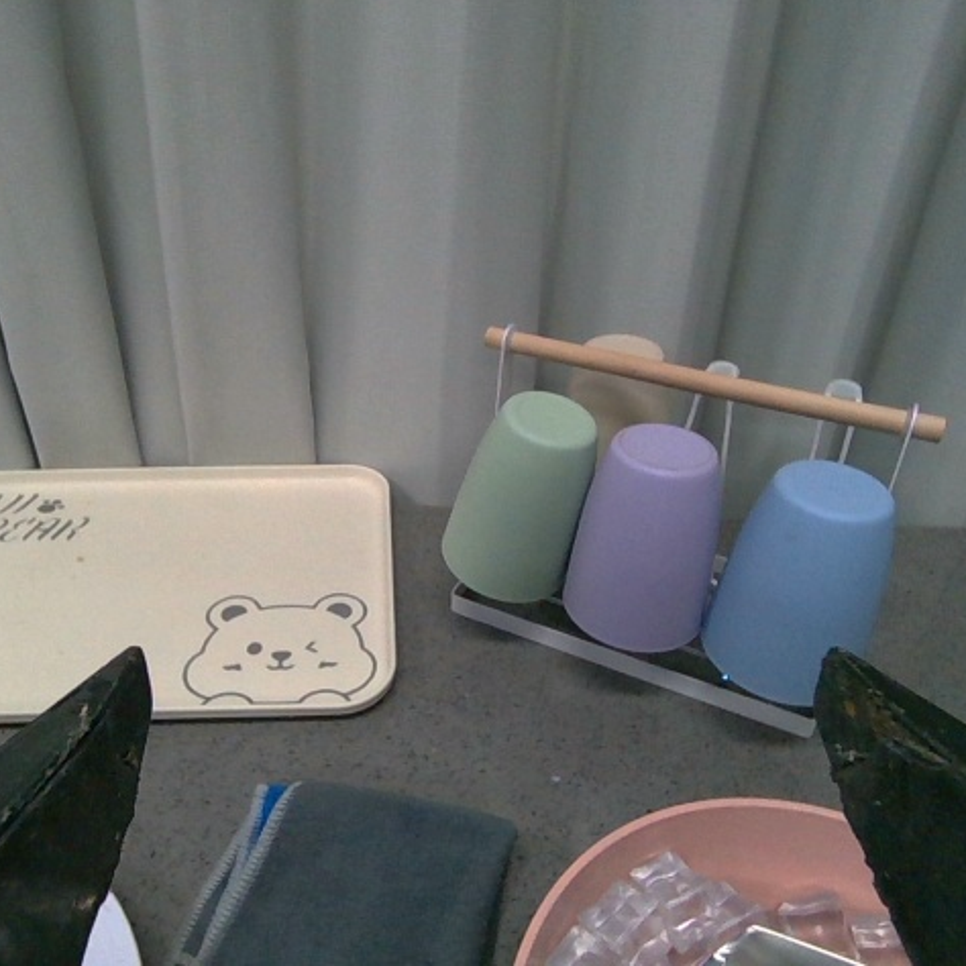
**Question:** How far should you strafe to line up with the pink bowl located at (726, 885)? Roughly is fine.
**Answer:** The lateral move that lines the hand up with the pink bowl located at (726, 885) is 11 centimeters right.

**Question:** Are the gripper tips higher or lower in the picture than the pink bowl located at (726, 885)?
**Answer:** In the picture, the gripper tips appear higher than the pink bowl located at (726, 885).

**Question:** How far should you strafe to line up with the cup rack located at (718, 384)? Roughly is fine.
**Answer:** The lateral move that lines the hand up with the cup rack located at (718, 384) is 18 centimeters right.

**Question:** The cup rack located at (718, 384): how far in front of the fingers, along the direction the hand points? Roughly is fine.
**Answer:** In the gripper's forward direction, the gap from the tips to the cup rack located at (718, 384) measures 38 centimeters.

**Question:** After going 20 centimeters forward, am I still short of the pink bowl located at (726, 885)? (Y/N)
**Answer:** N

